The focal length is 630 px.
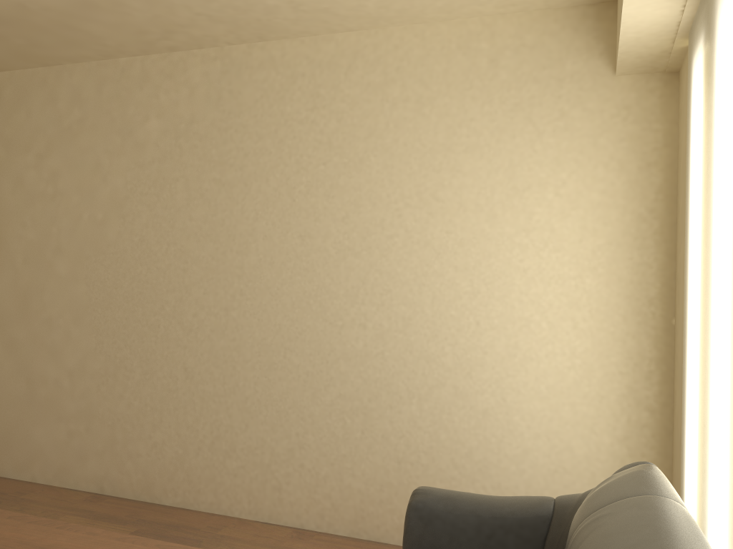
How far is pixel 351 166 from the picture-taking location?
3.80 meters

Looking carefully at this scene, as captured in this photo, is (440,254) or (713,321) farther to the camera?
(440,254)

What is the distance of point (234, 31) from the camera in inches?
154

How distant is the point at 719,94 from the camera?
204 cm

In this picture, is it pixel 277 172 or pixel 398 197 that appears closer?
pixel 398 197

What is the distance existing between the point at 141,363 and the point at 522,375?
248 centimetres

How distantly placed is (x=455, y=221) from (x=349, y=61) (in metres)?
1.19

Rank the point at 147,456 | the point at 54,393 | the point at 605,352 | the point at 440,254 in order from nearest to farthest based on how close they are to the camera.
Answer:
the point at 605,352, the point at 440,254, the point at 147,456, the point at 54,393

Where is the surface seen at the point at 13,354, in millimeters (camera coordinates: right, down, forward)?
(-2564, 580, 4616)

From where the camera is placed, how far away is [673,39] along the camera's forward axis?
9.36ft

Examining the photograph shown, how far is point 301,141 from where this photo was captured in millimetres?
3921

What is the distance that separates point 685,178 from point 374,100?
176 centimetres

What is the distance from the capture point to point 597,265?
331 centimetres

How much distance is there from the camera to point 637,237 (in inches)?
128

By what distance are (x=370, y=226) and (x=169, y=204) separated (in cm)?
143

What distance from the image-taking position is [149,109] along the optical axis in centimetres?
432

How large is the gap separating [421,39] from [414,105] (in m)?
0.39

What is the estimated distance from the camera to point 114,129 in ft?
14.5

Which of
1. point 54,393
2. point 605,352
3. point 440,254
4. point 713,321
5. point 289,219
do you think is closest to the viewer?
point 713,321

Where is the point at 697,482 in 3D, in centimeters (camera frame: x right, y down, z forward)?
(119, 75, 228)

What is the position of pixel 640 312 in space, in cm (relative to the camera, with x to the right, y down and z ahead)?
(139, 19, 323)

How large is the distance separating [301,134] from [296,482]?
2.12 meters
